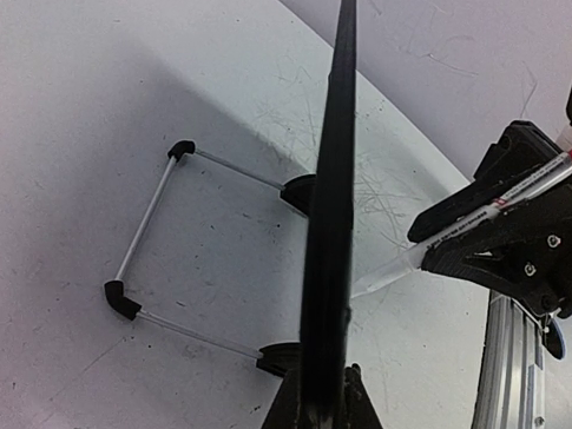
> I'm the arm. In my wrist camera, how far is the marker at (x=566, y=162) above or below where I'm pointing?
A) 2 centimeters up
B) 2 centimeters down
A)
> Is the marker at (x=566, y=162) located at the right of the gripper, in this picture?
A) Yes
B) No
A)
> gripper pushed 5 centimeters where it points... still short of the marker at (x=566, y=162)?
A) No
B) Yes
B)
